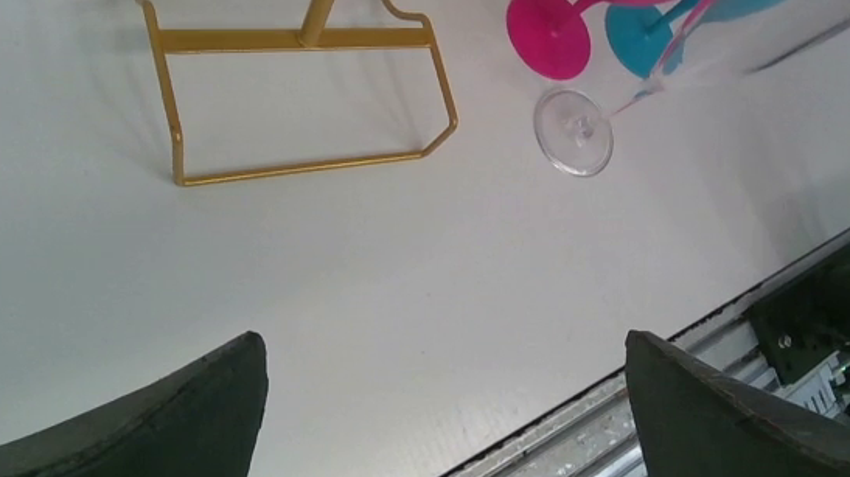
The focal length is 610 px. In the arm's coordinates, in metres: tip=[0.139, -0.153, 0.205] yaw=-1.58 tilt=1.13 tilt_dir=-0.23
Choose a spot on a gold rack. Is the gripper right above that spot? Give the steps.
Gold rack: at (313, 36)
Where the gripper would land: (289, 374)
Offset right in the image: about -0.008 m (measured parallel to the ground, though from here the point appears right of the landing spot)
Offset up in the image: about 0.167 m
Image right, in the arm's axes = (cos(yaw), sin(yaw)) = (cos(-1.58), sin(-1.58)) = (-0.009, -1.000)
Image up, in the arm's axes = (-sin(yaw), cos(yaw)) = (1.000, -0.009)
Move = offset right * image right + offset up * image up = -0.008 * (-0.009, -1.000) + 0.167 * (1.000, -0.009) = (0.167, 0.006) m
Goal = tip + move = (0.139, -0.153) + (0.167, 0.006) = (0.306, -0.147) m
Length of the move = sqrt(0.167^2 + 0.006^2) = 0.167 m
Lined up (within 0.02 m)? 0.167 >= 0.02, so no
